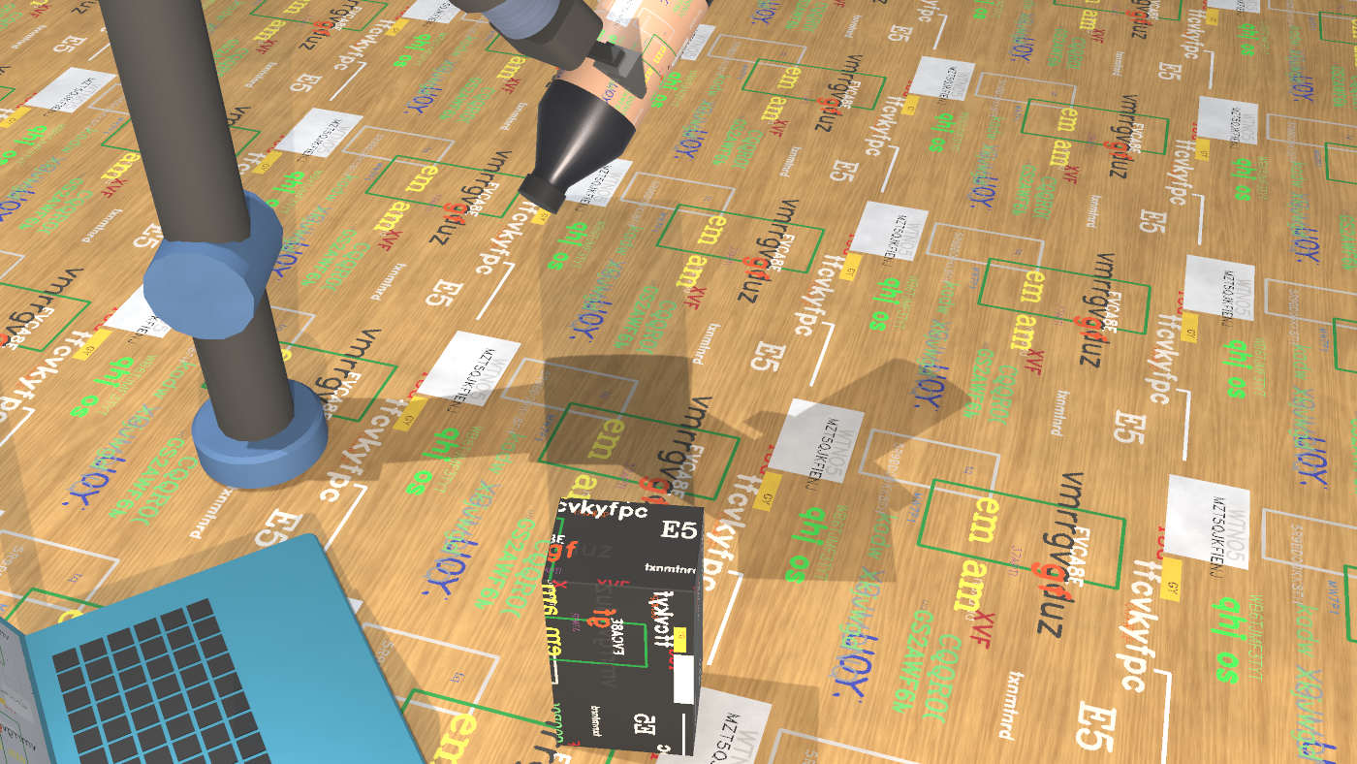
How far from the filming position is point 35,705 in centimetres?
98.1

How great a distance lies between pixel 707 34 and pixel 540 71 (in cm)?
21.3

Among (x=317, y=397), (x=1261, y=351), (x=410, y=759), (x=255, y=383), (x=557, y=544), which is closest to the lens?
(x=557, y=544)

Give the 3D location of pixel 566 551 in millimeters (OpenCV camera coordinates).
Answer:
(-69, 104, 886)

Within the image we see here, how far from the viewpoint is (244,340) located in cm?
109.3

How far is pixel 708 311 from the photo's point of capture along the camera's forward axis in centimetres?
133.5

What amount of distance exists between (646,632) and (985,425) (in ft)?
1.462

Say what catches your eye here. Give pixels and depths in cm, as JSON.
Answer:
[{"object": "bottle", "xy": [600, 106], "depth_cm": 93.3}]

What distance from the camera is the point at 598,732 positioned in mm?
966

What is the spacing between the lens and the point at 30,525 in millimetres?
1136

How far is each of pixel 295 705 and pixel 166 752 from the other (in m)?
0.087

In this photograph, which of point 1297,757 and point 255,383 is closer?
point 1297,757

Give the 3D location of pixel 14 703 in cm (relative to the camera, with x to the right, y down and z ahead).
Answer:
(-43.8, 21.2, 95.2)

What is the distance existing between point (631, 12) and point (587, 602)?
37.9 centimetres

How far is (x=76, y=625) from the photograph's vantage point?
1045mm

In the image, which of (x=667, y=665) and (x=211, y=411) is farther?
(x=211, y=411)

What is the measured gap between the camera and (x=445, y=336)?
4.294ft

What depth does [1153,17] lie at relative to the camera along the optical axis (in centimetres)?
176.4
